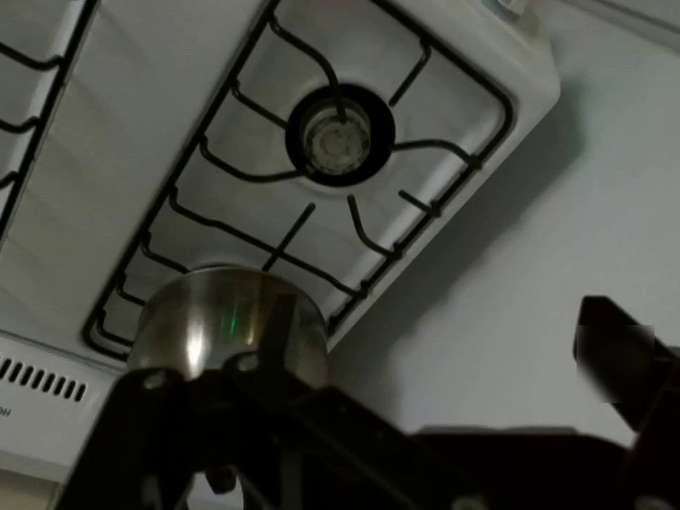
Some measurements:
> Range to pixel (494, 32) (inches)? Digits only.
17.0
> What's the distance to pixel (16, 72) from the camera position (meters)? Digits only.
0.393
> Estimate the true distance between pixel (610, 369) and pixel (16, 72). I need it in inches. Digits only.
17.3
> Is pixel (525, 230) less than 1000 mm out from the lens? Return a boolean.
true
